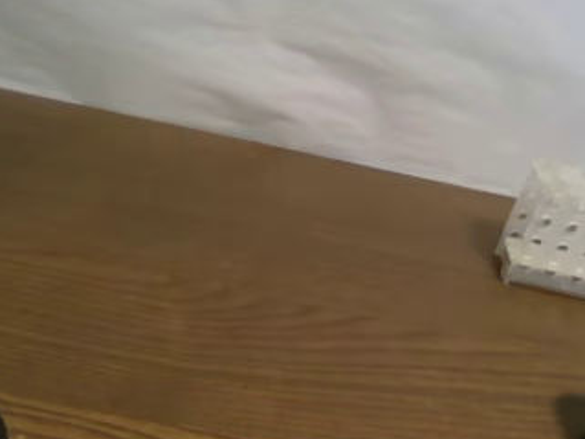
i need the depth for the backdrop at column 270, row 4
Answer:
Approximately 0.572 m.
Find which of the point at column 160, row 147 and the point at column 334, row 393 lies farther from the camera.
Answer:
The point at column 160, row 147.
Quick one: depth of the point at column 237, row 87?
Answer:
Approximately 0.614 m.
